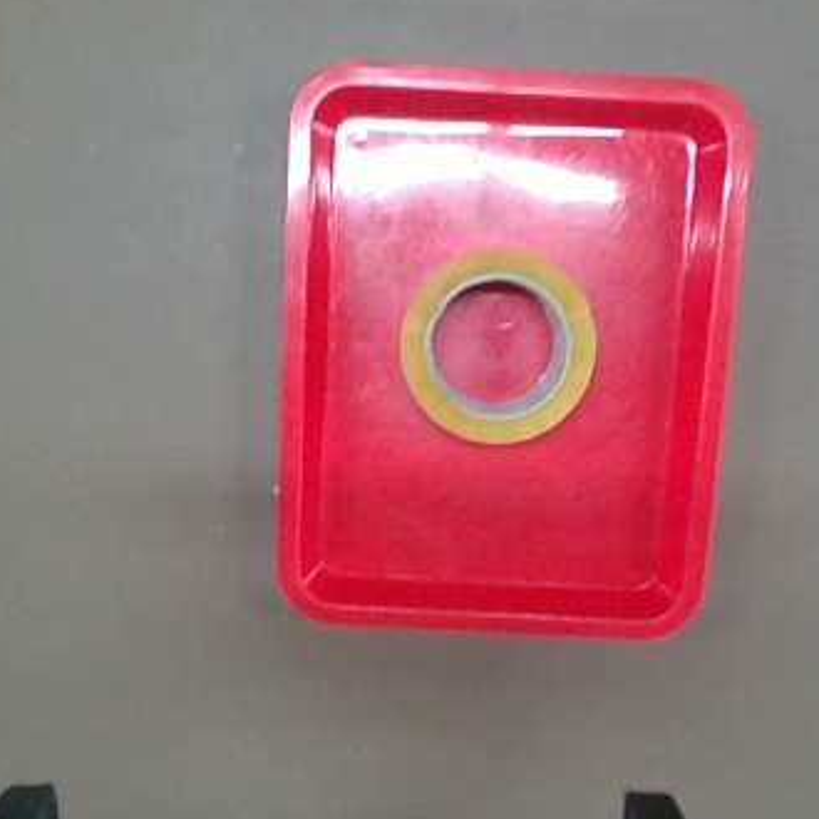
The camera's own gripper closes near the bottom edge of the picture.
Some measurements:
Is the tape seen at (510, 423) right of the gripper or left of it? right
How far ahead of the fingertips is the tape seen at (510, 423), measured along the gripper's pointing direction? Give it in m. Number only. 0.430
